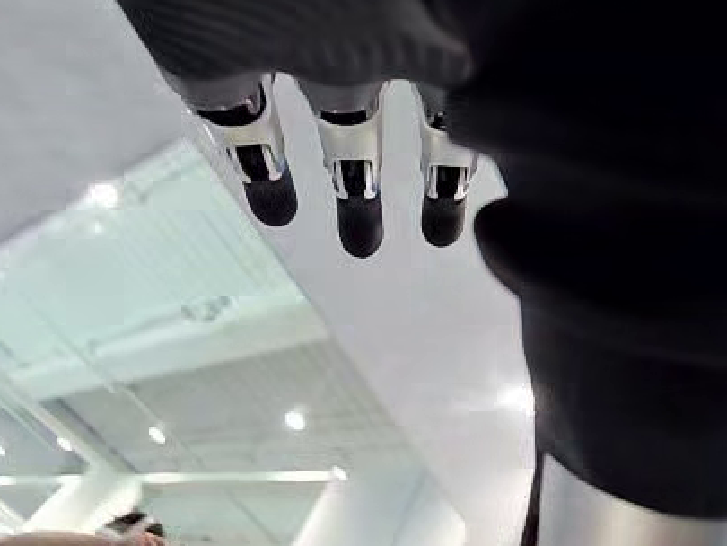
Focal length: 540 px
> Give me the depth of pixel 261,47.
The depth is 75 mm.
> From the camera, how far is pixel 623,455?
Roughly 59 mm from the viewpoint.
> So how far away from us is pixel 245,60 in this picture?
That's 77 mm.
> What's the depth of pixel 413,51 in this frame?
That's 67 mm.
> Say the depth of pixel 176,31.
Roughly 76 mm.
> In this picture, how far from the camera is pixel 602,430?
Its depth is about 59 mm.
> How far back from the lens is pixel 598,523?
It's 65 mm away.
